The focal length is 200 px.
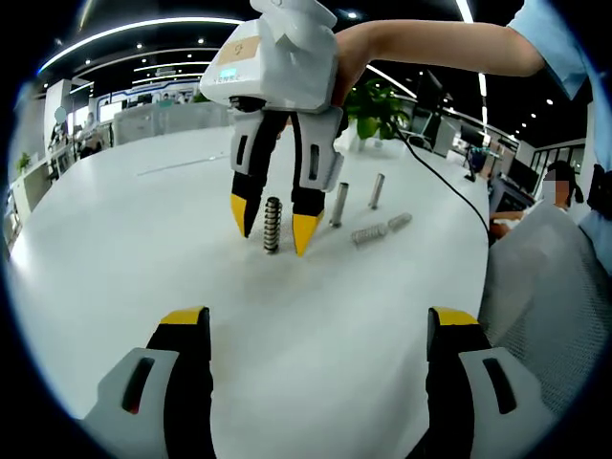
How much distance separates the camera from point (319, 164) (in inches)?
5.60

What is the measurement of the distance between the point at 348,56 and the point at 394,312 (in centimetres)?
21.2

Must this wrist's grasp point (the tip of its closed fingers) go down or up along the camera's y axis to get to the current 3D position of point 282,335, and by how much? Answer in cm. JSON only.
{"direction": "down", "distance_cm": 2.3}

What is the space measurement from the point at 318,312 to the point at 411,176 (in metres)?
0.571

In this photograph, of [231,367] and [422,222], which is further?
[422,222]

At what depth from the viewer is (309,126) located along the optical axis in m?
0.130

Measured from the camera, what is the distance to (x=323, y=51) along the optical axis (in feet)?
0.255

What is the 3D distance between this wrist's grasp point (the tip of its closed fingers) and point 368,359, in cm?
5.5

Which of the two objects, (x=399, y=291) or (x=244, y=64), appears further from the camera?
(x=399, y=291)

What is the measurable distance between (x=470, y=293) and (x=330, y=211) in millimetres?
229

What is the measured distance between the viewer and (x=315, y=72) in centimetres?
8.2

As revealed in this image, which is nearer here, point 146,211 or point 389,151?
point 146,211

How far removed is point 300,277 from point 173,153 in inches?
21.90

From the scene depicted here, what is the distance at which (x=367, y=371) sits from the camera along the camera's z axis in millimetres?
111

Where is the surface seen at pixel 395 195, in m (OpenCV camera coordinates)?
(0.173, -0.059, 0.403)

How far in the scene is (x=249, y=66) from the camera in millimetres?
66

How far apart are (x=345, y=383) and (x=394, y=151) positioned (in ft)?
3.559

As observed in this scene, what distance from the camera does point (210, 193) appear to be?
292 millimetres

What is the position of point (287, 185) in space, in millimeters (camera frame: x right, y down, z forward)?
(-48, -69, 358)

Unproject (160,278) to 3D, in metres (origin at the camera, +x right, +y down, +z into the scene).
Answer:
(-0.144, 0.052, 0.144)

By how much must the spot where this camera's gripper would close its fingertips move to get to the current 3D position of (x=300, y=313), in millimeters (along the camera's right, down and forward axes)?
(-14, 13, 34)

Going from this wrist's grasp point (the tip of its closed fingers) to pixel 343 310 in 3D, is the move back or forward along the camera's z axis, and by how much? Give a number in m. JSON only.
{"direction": "forward", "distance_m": 0.042}

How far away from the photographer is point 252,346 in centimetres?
11.8

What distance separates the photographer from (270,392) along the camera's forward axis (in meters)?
0.091

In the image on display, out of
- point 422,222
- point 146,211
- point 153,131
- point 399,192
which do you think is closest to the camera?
point 146,211

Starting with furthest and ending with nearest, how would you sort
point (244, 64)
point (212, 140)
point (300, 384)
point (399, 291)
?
point (212, 140) > point (399, 291) > point (300, 384) > point (244, 64)

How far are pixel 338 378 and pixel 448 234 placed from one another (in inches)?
11.98
